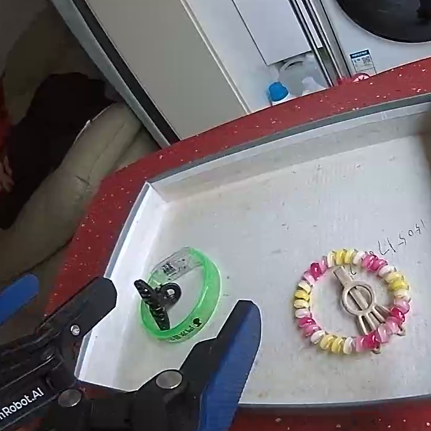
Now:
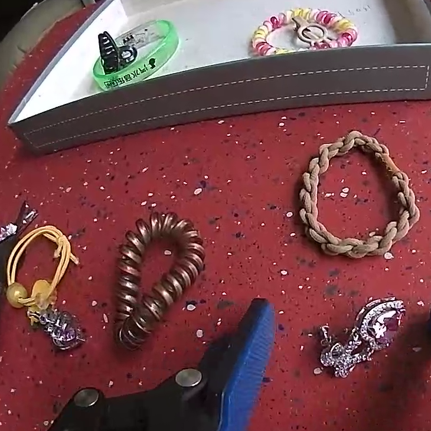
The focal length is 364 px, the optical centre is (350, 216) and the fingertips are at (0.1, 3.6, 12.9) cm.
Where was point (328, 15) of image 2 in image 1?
[375, 262]
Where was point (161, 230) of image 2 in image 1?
out of view
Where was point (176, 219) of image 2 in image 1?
out of view
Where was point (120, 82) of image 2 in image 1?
[171, 344]
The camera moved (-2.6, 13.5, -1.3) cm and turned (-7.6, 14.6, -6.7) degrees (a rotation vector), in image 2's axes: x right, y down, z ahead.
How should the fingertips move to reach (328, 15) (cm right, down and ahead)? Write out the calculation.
Match in image 1: (375, 262)
Lens distortion: too large to triangulate
Depth by eye ~ 22.3 cm
Right of the camera ~ -1.5 cm
Down from the camera ~ -13.8 cm
Offset = (right, down, depth) - fingertips = (-1.5, -13.8, 22.3) - (0.1, 3.6, 12.9) = (-1.6, -17.4, 9.4) cm
Between the fingers? no
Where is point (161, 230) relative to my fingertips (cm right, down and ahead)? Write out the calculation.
Match in image 1: out of view, so can't triangulate
Depth by eye ~ 13.8 cm
Right of the camera ~ -7.9 cm
Down from the camera ~ 0.6 cm
Offset = (right, down, depth) - fingertips = (-7.9, 0.6, 13.8) - (0.1, 3.6, 12.9) = (-8.0, -3.0, 0.9) cm
Between the fingers? no
